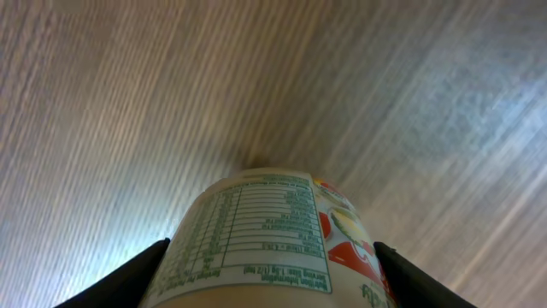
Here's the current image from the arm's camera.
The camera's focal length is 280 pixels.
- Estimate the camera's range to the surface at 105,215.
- 5.5 in
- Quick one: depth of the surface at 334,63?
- 4.8 in
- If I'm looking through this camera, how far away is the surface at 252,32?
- 4.7 in
